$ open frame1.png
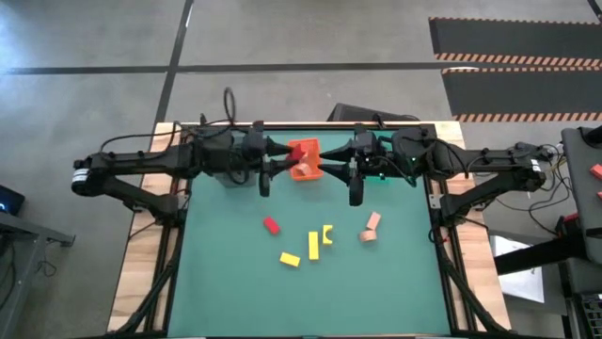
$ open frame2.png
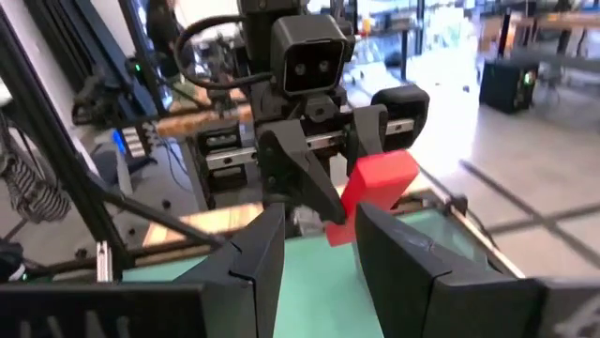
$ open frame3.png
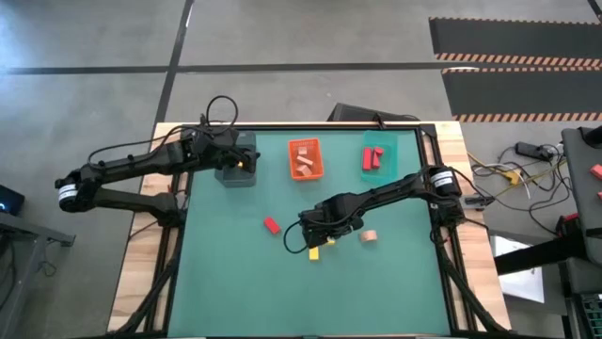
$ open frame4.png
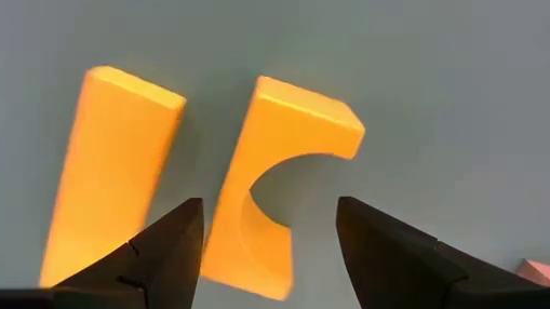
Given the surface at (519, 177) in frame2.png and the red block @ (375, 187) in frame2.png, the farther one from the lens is the surface at (519, 177) in frame2.png.
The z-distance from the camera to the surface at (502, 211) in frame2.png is 1.91 m.
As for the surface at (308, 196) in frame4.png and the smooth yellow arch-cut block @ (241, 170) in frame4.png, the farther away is the surface at (308, 196) in frame4.png.
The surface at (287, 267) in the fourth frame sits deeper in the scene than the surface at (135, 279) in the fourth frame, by 0.06 m.
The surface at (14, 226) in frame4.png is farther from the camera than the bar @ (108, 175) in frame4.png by 0.03 m.
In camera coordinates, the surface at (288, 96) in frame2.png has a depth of 0.22 m.
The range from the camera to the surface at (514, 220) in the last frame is 0.13 m.
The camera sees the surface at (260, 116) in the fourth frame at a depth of 0.09 m.
